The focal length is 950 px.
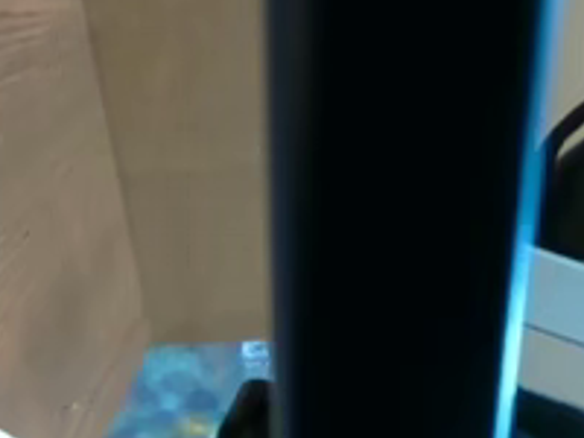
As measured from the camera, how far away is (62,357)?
2.749ft

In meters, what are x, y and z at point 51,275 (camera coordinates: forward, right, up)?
(0.832, -0.208, -0.050)

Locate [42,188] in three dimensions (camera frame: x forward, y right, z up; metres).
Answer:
(0.827, -0.214, 0.026)

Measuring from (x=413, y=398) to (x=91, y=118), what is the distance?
0.946 m

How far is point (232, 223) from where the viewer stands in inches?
41.40

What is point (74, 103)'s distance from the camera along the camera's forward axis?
917mm

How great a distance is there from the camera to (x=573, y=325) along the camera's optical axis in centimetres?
14.0

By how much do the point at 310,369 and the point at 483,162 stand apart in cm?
1.5

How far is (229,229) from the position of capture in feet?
3.461

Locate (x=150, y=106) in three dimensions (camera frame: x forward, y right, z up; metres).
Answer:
(1.009, -0.148, 0.117)

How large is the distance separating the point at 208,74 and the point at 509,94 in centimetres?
96.0

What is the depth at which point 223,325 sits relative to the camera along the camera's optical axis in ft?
3.609

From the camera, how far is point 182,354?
3.664 feet

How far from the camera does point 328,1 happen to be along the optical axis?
1.80 inches

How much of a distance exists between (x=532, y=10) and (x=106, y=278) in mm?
946

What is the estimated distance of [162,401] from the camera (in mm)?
1141

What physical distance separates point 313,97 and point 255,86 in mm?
954

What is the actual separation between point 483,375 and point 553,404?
3.63 inches
